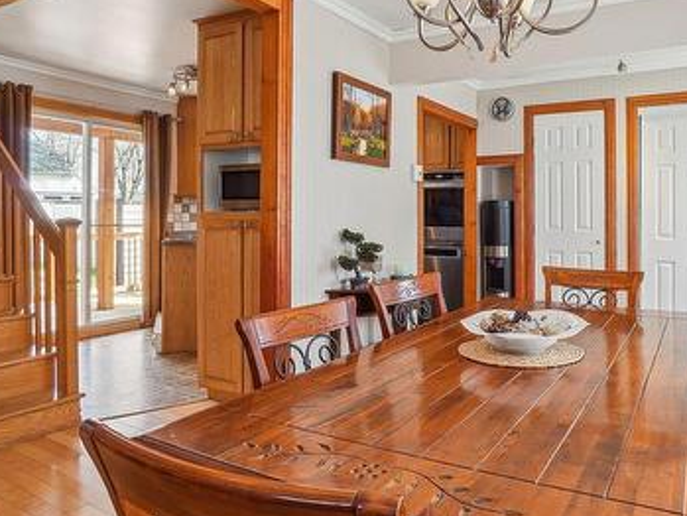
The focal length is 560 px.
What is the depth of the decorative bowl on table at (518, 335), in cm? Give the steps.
Edge pixels: (462, 325), (587, 325)
Real size: about 39.3 cm
Apparent size = 587 - 462 = 125 px
Depth = focal length * real size / apparent size = 560 * 39.3 / 125 = 176.1 cm
